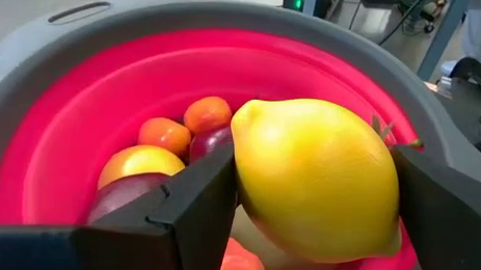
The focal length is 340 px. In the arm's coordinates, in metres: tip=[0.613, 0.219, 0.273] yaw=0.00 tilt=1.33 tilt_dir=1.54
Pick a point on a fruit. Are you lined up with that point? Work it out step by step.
Fruit: at (316, 167)
Where the gripper would land if it went straight down: (317, 165)
Offset right in the picture ≈ -0.005 m
Offset up in the picture ≈ -0.020 m
Picture right, in the arm's axes = (cos(yaw), sin(yaw)) = (cos(0.00), sin(0.00)) = (1.000, 0.000)
Picture up, in the arm's axes = (-sin(yaw), cos(yaw)) = (0.000, 1.000)
Move = offset right × picture right + offset up × picture up = -0.005 × (1.000, 0.000) + (-0.020) × (0.000, 1.000) = (-0.005, -0.020) m
Goal = tip + move = (0.613, 0.219) + (-0.005, -0.020) = (0.608, 0.199) m
Distance to move = √((-0.005)² + (-0.020)²) = 0.021 m
Lined up (within 0.02 m)? 0.021 ≥ 0.02, so no
